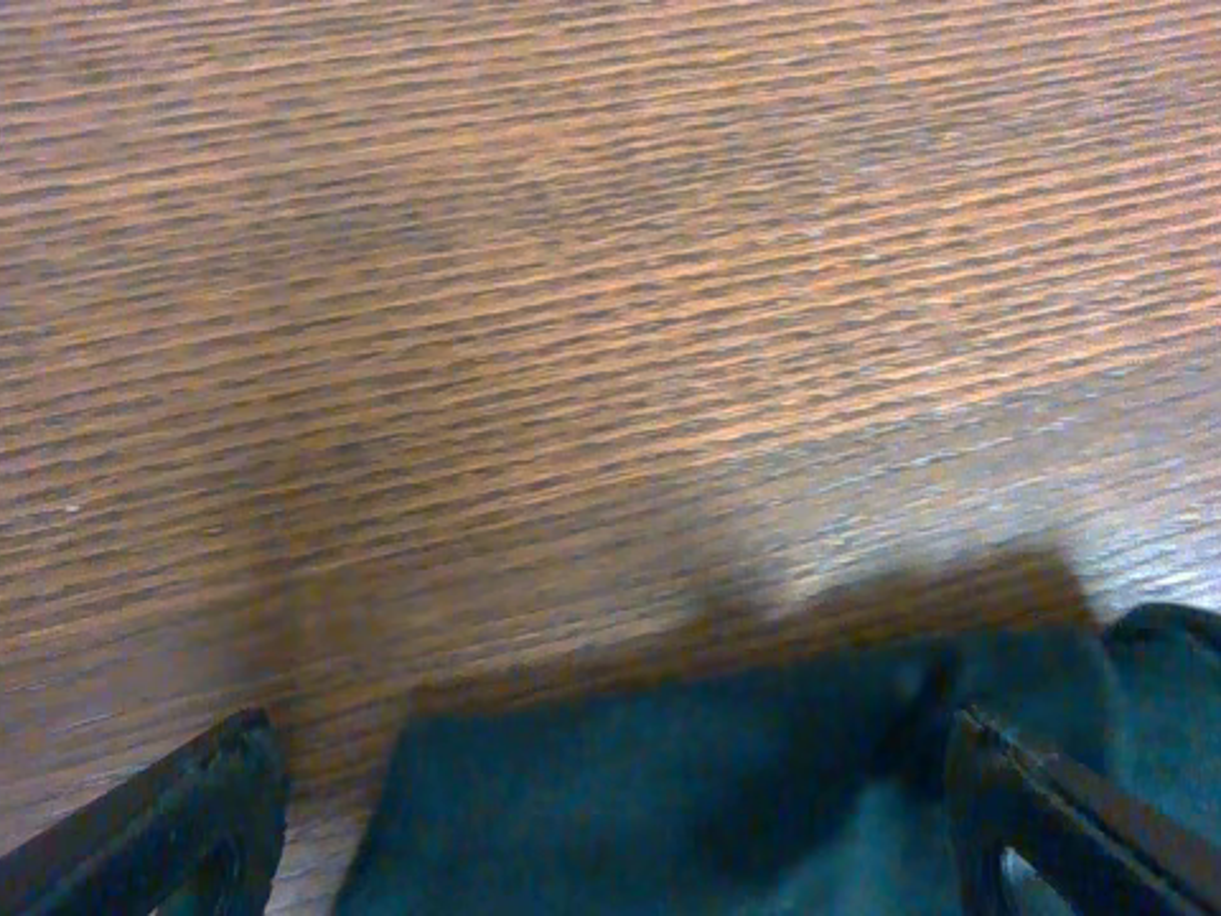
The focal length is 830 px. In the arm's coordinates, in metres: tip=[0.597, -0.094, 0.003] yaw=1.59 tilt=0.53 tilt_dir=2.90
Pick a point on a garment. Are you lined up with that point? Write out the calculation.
Garment: at (731, 792)
Spot straight below the gripper: (601, 733)
Gap right in the image ≈ 0.016 m
Gap up in the image ≈ -0.007 m
Image right, in the arm's axes = (cos(yaw), sin(yaw)) = (cos(1.59), sin(1.59)) = (-0.019, 1.000)
Image up, in the arm's axes = (-sin(yaw), cos(yaw)) = (-1.000, -0.019)
Move = gap right × image right + gap up × image up = 0.016 × (-0.019, 1.000) + (-0.007) × (-1.000, -0.019) = (0.007, 0.016) m
Goal = tip + move = (0.597, -0.094) + (0.007, 0.016) = (0.604, -0.078) m
Length of the move = √(0.007² + 0.016²) = 0.017 m
Lined up (within 0.02 m)? 0.017 < 0.02, so yes
